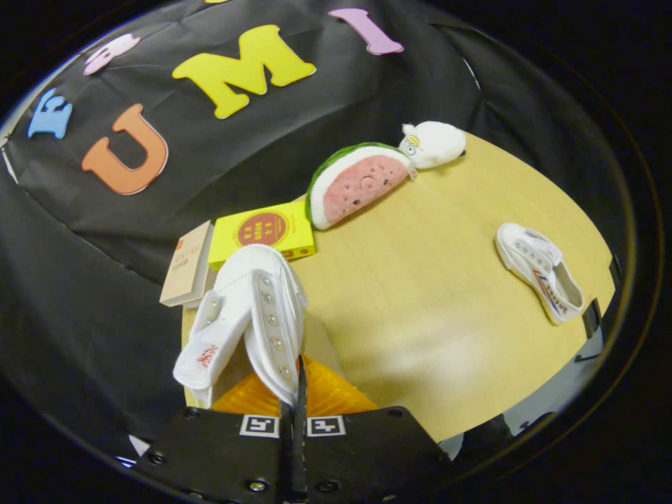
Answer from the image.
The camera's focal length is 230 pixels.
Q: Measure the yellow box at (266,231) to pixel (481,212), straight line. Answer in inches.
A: 20.2 in.
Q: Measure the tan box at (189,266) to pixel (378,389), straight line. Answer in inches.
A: 21.8 in.
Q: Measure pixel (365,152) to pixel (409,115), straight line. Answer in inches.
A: 17.1 in.
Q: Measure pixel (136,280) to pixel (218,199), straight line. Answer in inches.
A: 22.6 in.
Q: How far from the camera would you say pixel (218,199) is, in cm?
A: 67.0 cm.
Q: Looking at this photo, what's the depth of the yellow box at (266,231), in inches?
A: 20.7 in.
